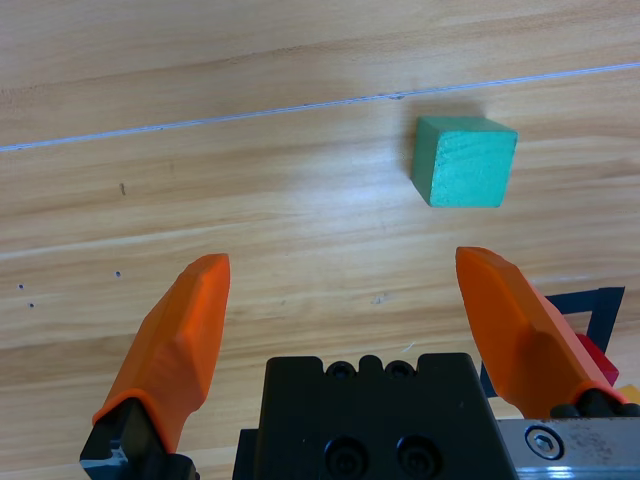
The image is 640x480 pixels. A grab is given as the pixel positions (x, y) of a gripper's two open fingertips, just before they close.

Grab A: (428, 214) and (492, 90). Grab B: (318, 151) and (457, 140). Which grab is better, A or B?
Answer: A

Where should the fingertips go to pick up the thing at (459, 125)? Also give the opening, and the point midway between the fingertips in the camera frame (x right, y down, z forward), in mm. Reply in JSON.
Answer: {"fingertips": [[384, 161], [520, 148]], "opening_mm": 79, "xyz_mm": [77, -51, 226]}

